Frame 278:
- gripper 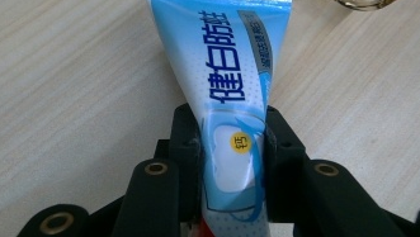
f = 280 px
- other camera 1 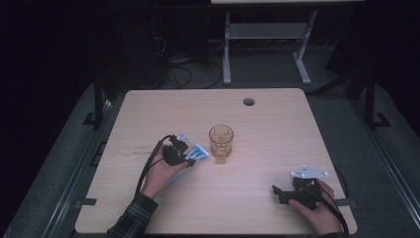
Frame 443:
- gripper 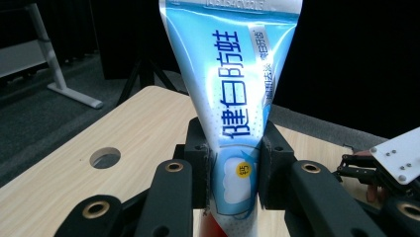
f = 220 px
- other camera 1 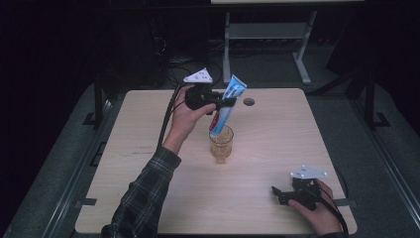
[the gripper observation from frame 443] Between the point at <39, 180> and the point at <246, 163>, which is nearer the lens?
The point at <246, 163>

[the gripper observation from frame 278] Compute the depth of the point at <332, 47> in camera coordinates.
Approximately 13.6 centimeters

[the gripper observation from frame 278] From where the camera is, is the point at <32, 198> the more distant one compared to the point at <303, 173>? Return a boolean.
True

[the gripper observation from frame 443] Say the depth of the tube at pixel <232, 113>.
Approximately 8.4 centimeters

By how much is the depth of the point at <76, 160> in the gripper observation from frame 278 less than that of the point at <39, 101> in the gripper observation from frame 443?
139.2 centimeters

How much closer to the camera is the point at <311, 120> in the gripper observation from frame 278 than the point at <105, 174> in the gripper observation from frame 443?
21.7 centimeters

